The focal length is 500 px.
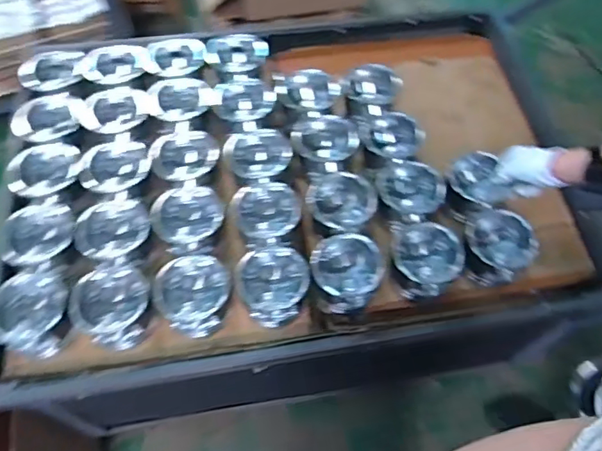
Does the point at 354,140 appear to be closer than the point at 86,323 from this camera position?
No

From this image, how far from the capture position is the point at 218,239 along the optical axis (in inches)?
34.86

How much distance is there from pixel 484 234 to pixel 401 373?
67.9cm

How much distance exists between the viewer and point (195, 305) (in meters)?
0.797

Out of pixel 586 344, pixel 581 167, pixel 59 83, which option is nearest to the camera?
pixel 581 167

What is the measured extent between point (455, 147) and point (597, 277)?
392mm

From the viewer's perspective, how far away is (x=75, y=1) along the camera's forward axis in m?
1.655

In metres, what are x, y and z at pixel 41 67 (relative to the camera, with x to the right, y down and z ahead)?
(-0.533, -0.325, 1.045)

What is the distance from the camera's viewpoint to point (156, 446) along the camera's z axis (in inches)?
51.61

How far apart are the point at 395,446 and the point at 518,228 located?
81.2 cm

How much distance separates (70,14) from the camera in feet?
5.409

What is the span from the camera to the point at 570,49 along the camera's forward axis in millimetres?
2193

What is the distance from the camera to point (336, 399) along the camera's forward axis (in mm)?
1457

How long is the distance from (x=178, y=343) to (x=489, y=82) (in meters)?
0.827

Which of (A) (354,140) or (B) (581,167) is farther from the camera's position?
(A) (354,140)

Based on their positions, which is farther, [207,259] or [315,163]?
[315,163]

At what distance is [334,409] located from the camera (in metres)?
1.453

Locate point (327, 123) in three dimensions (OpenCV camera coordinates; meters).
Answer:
(0.052, -0.199, 0.978)

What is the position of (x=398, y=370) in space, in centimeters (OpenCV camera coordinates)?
(28.0, 41.7, 143.7)

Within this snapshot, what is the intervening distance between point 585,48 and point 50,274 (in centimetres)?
227.2

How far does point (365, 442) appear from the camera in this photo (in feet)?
4.640

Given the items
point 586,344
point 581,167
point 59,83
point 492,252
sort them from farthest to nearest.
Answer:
point 586,344 > point 59,83 > point 492,252 > point 581,167

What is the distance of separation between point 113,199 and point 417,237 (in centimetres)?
54.9
